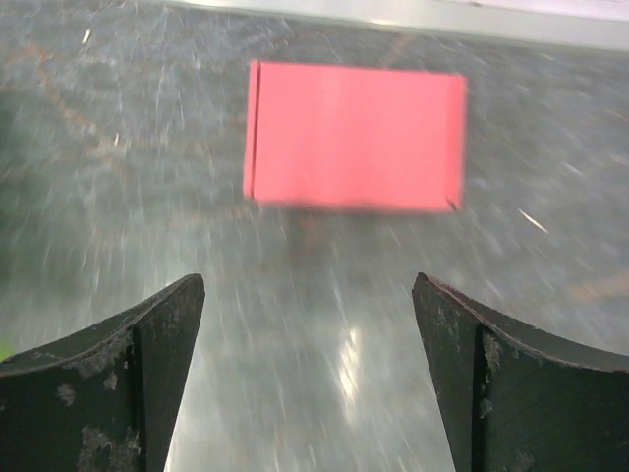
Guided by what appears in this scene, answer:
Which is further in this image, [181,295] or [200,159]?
[200,159]

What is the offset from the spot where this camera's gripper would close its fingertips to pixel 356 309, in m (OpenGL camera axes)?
(0.032, -0.032, -0.116)

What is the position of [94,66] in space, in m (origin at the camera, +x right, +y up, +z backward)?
(-0.151, 0.117, -0.263)

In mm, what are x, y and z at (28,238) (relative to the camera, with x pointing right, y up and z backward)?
(-192, -1, -257)

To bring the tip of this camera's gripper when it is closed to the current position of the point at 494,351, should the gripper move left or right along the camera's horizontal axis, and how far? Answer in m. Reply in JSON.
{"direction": "right", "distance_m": 0.043}

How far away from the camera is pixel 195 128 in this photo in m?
0.26

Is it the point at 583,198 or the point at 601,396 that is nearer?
the point at 601,396

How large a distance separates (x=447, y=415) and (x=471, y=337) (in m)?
0.03

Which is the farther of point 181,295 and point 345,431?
point 345,431

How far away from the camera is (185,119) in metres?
0.26

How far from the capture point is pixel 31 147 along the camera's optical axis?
259 mm

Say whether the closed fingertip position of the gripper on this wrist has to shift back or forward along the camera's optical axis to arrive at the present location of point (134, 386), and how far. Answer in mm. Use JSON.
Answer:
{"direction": "back", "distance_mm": 57}

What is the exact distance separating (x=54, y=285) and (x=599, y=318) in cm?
38.2

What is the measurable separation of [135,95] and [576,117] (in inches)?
12.43

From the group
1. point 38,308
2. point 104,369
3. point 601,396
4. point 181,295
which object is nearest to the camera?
point 601,396

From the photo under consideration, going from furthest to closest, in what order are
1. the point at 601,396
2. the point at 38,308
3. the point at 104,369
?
the point at 38,308 > the point at 104,369 > the point at 601,396

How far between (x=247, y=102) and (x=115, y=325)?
0.21 m

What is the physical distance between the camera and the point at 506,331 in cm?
8.8

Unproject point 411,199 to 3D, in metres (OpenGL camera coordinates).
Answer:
(0.068, 0.026, -0.265)

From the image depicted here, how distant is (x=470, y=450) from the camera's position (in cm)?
10.0

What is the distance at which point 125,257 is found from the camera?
260 mm

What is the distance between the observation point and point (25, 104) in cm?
26.0

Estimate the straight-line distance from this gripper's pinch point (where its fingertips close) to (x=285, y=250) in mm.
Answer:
117

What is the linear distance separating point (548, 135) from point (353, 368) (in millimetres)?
218

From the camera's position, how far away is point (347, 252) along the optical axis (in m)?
0.27

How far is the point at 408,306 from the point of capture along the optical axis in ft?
0.88

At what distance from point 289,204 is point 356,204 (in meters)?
0.05
